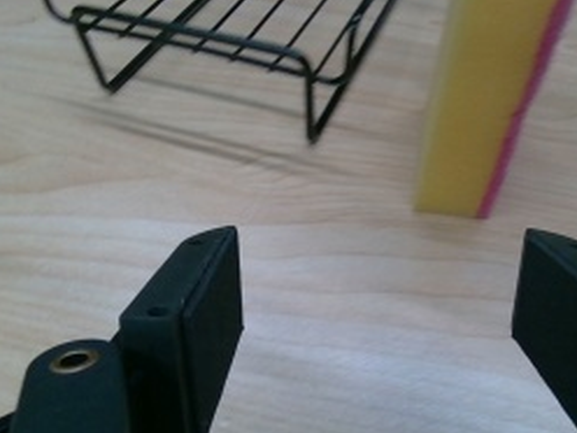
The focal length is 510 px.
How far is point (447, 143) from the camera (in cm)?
17.1
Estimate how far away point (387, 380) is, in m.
0.163
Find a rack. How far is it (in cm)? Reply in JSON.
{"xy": [271, 19], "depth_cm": 28.9}
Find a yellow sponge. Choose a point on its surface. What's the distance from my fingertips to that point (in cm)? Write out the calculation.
Where the fingertips would meet: at (376, 285), depth: about 11.2 cm
Yellow sponge: at (510, 1), depth: about 13.0 cm
Forward = object depth - fingertip depth = 13.0 - 11.2 = 1.8 cm
Right of the fingertips: about 3.6 cm
Down from the fingertips: about -7.2 cm
Distance = sqrt(forward^2 + right^2 + down^2) = sqrt(1.8^2 + 3.6^2 + (-7.2)^2) = 8.2 cm
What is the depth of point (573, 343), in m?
0.086
